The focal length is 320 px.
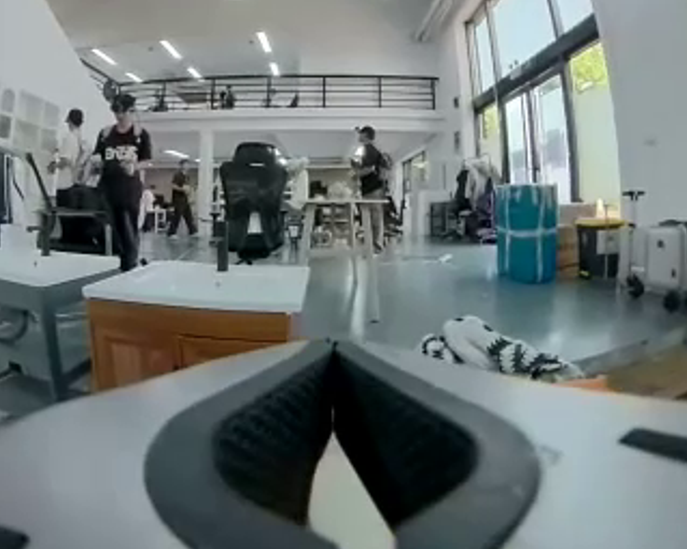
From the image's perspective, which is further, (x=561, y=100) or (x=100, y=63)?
(x=100, y=63)

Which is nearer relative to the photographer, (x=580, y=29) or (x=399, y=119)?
(x=580, y=29)

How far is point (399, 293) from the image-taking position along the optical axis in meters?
2.80

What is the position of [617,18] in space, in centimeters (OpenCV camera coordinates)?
(267.2, -218.3, 189.4)

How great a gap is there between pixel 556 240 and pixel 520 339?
5.149 feet

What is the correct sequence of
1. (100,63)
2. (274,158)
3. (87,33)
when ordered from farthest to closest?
(100,63) → (87,33) → (274,158)

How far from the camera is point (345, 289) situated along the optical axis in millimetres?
2935

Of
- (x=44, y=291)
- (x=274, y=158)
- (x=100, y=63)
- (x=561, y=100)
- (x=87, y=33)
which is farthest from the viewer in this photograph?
(x=100, y=63)

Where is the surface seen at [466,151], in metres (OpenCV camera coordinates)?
(2.446, -2.303, 5.818)

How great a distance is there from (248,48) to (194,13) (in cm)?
144.8

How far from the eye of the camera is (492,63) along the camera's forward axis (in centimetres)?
470.9

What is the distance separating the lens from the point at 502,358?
3.166 ft

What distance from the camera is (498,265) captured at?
3.35 metres

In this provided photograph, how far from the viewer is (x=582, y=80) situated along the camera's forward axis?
2.97 metres

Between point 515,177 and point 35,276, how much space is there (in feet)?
18.91

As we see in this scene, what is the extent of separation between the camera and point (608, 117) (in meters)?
2.77

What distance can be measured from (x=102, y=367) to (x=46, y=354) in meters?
0.23

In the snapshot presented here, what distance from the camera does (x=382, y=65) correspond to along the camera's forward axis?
19.039 feet

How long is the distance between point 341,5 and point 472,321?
7.02 metres

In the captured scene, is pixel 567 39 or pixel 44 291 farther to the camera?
pixel 567 39

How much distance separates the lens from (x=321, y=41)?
17.959 ft

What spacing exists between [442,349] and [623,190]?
2.87m

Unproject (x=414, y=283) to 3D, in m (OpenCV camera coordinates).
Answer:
(0.680, 0.095, 3.155)
